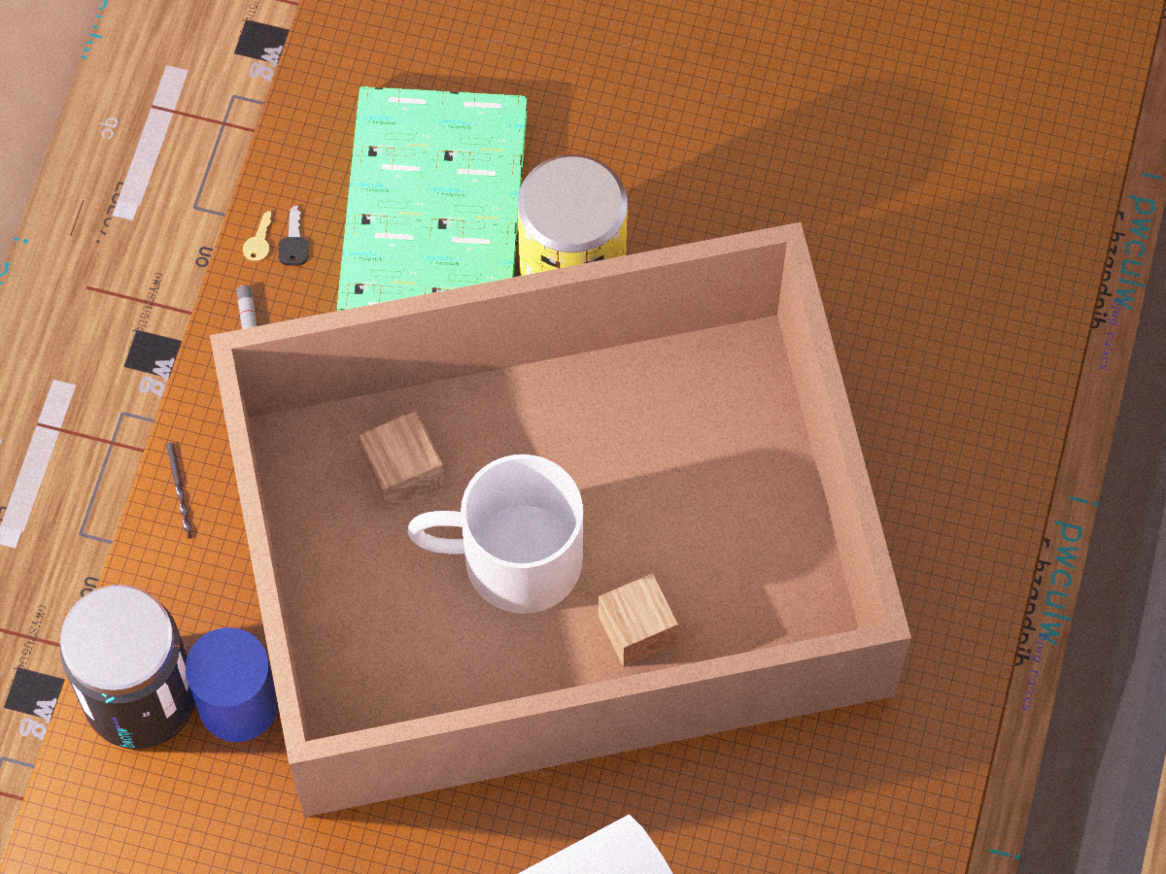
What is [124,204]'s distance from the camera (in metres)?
3.011

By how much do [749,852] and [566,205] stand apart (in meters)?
0.448

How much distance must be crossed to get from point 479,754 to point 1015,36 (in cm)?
68.1

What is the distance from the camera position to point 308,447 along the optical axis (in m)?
2.232

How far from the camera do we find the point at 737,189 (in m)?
2.312

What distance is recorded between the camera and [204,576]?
2199 millimetres

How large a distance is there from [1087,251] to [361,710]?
0.608m

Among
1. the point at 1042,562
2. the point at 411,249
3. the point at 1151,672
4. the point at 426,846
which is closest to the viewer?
the point at 1151,672

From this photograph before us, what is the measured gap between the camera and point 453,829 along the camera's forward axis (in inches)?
83.91

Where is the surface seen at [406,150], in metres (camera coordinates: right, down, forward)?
(-0.125, -0.204, 2.300)

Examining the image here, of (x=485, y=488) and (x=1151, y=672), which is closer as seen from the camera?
(x=1151, y=672)

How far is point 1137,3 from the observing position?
2370 mm

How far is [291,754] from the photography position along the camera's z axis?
2026mm

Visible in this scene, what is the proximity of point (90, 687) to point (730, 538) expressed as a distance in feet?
1.476

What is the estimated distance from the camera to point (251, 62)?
120.79 inches

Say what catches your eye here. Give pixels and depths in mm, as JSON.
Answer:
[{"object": "book", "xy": [430, 193], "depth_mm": 2287}, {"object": "battery", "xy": [246, 307], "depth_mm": 2265}]

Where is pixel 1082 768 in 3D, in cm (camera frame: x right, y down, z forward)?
(35.6, 23.7, 231.4)

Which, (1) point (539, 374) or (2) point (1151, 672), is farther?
(1) point (539, 374)
